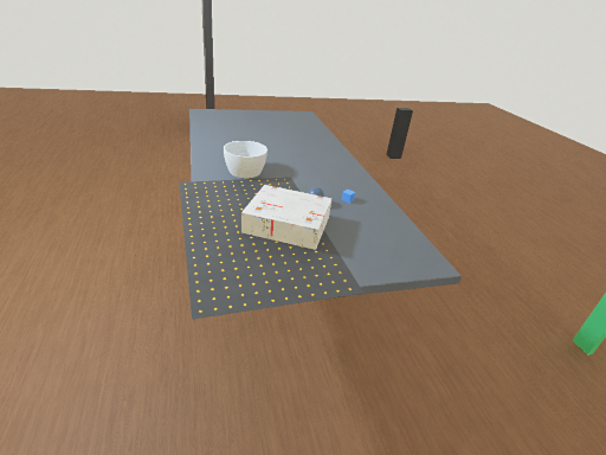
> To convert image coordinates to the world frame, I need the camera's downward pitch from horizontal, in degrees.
32°
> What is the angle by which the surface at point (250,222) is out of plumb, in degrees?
0°
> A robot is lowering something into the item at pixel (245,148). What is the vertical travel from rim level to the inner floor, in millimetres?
84 millimetres
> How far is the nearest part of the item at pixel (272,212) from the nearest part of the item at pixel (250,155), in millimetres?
171 millimetres
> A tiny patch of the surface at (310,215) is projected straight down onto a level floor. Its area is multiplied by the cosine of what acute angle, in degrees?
0°
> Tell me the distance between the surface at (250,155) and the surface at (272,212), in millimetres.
483 millimetres
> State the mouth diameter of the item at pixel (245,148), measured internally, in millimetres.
150 millimetres
